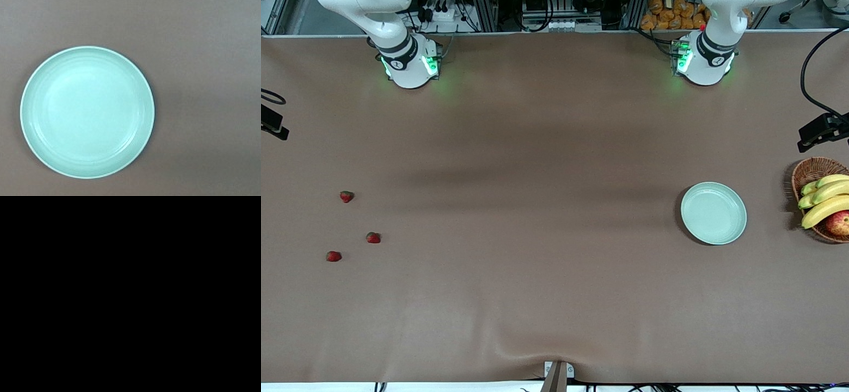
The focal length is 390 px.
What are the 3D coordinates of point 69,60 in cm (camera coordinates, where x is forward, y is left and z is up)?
(57.1, 9.2, 5.6)

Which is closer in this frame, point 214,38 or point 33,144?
point 33,144

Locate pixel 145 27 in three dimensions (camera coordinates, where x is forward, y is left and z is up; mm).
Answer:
(590, -20, 103)

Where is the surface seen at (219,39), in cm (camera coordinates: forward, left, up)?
(60.7, -12.7, 8.5)

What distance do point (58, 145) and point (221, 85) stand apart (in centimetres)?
26.5

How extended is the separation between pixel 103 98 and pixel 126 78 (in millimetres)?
45

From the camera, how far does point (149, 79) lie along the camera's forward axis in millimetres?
600

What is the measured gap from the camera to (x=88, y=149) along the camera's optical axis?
592 mm

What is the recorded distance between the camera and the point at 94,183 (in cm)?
60.7

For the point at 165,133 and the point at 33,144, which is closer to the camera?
the point at 33,144

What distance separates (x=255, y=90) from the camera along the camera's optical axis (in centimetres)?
62.4

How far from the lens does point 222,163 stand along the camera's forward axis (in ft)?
2.07

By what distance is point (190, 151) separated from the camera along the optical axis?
621mm

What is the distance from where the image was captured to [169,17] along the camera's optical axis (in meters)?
0.59

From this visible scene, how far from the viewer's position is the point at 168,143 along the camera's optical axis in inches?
24.20

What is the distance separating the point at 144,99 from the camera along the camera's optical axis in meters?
0.59

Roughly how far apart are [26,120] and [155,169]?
216 millimetres

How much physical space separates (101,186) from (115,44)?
22.3 centimetres

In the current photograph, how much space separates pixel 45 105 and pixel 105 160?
0.413 feet

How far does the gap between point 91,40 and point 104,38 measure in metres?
0.02
